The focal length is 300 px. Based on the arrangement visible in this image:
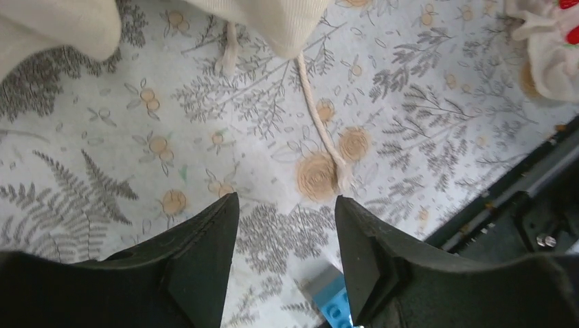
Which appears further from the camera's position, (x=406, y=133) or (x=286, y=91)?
(x=406, y=133)

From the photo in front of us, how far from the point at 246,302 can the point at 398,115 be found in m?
0.207

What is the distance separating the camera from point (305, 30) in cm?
15.2

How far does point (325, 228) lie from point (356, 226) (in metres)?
0.153

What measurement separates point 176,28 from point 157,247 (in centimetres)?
19.0

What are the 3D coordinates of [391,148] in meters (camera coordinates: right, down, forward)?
(0.093, -0.014, 0.266)

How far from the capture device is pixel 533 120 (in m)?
0.308

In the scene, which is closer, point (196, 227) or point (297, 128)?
point (196, 227)

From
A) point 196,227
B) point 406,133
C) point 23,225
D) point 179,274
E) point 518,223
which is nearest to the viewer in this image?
point 179,274

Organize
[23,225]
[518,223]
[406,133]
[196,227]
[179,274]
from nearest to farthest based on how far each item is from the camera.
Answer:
[179,274] < [196,227] < [23,225] < [406,133] < [518,223]

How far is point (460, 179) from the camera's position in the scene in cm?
28.6

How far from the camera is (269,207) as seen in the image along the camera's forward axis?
9.42 inches

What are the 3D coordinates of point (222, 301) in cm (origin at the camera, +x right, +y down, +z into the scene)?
(-2.7, 5.6, 12.0)

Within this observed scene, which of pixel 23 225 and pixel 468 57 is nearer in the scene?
pixel 23 225

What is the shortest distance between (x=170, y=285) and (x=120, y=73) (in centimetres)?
19.3

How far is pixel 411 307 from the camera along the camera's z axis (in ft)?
0.190

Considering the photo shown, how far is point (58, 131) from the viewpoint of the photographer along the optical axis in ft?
0.659

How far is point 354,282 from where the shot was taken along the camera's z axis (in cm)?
10.7

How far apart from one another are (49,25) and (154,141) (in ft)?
0.362

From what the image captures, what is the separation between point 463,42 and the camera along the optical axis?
0.932 ft

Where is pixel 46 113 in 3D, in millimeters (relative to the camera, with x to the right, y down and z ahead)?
(-165, -34, 199)

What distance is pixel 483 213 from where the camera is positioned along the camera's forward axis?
0.982ft

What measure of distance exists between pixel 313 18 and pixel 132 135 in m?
0.150
